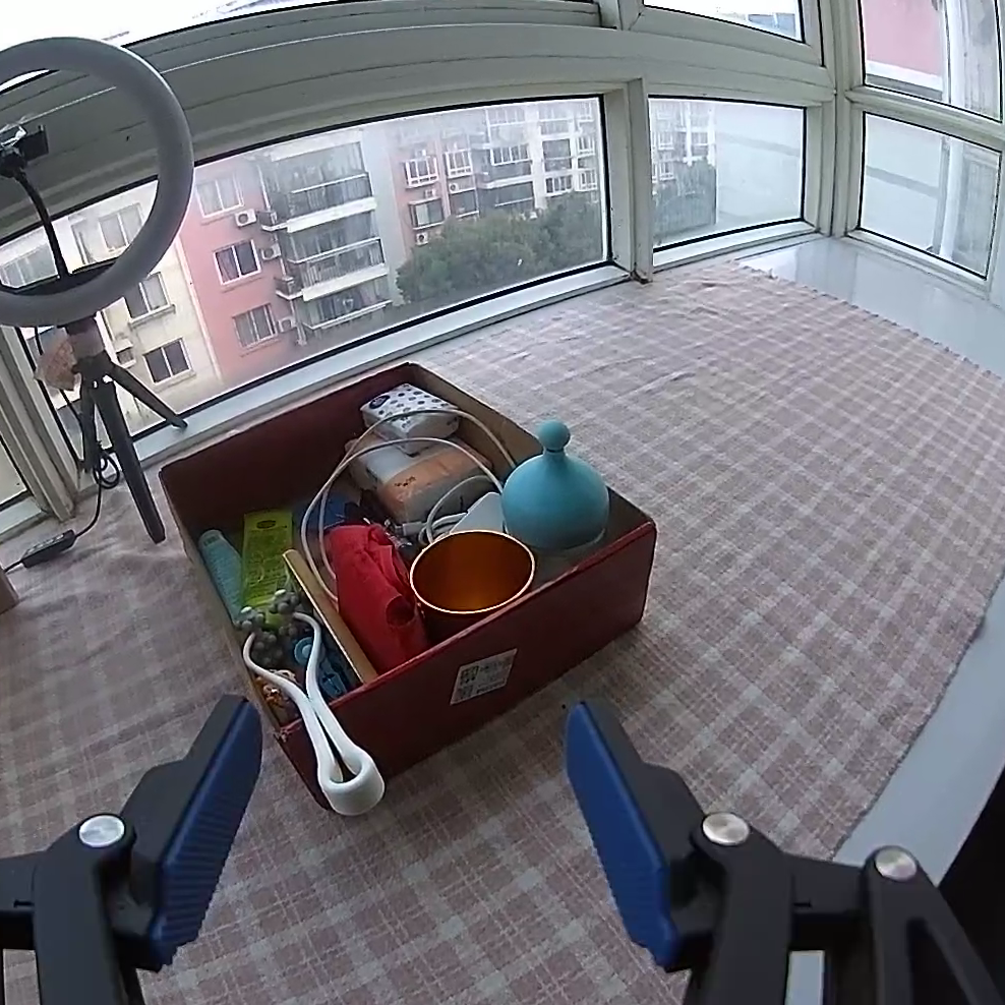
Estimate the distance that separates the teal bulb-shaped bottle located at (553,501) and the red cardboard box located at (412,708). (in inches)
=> 5.4
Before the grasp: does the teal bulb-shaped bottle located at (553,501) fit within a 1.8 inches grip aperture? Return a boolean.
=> False
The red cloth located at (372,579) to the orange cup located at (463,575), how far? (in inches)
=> 3.3
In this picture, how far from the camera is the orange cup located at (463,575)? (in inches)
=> 15.4
